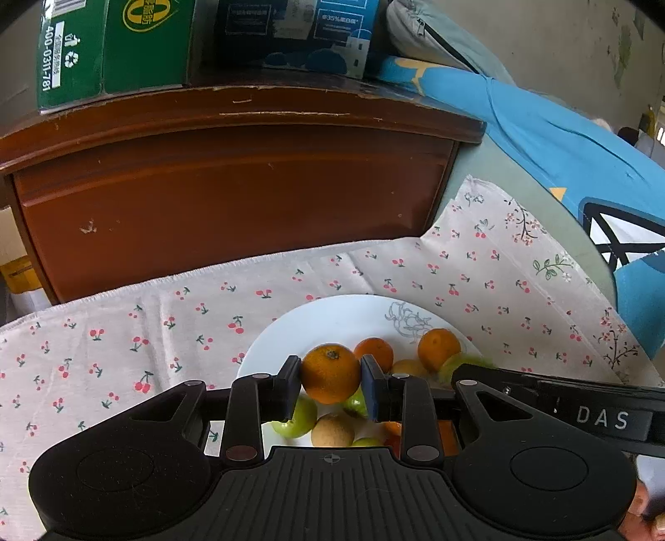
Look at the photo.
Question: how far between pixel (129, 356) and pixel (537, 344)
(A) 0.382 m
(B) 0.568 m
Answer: (A)

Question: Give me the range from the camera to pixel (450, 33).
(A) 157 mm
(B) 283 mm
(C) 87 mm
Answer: (B)

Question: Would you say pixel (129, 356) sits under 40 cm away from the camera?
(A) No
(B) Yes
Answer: (B)

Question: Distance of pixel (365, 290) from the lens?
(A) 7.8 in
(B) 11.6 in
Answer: (B)

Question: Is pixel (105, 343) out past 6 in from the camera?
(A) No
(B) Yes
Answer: (B)

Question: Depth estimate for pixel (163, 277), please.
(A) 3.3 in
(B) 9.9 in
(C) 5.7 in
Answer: (B)

